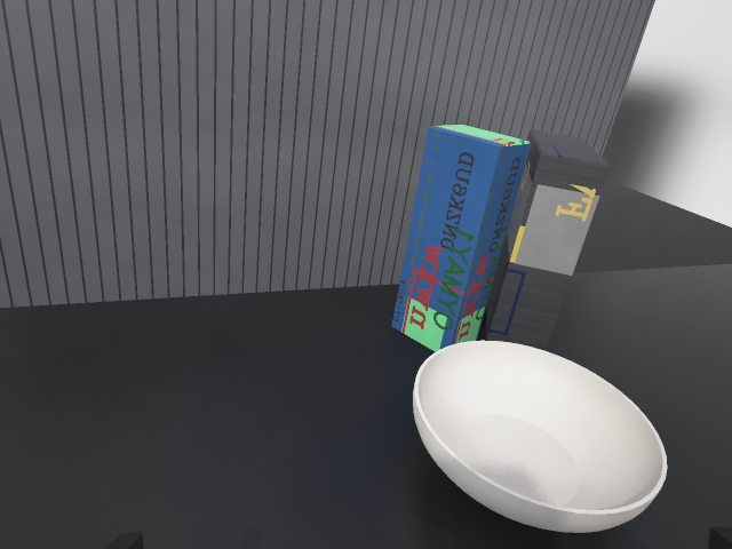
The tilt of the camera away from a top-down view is 65 degrees.
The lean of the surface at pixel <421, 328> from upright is 0 degrees.
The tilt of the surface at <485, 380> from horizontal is 42 degrees.
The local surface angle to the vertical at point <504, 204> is 0 degrees.
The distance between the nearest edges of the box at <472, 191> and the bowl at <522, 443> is 2.2 cm.
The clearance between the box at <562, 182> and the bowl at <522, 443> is 3.7 cm.
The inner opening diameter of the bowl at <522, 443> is 8.7 cm.
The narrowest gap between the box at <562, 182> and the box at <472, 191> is 0.5 cm.
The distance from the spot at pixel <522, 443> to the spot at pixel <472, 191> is 10.8 cm.
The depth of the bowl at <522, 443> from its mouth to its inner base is 2.4 cm.
